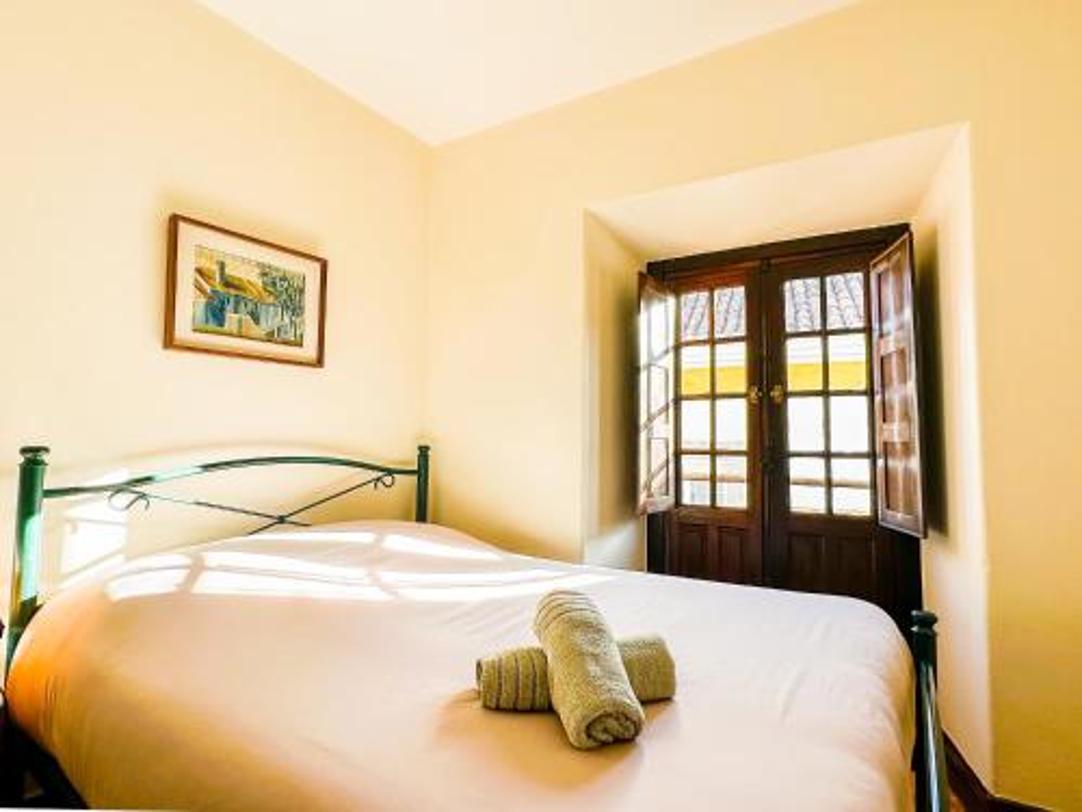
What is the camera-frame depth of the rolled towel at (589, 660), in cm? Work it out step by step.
Edge pixels: (552, 590), (611, 744)
True size across the view: about 28.2 cm
Apparent size = sqrt((611 - 552)^2 + (744 - 590)^2) = 165 px
Focal length: about 550 px
Depth = focal length * true size / apparent size = 550 * 28.2 / 165 = 94.0 cm
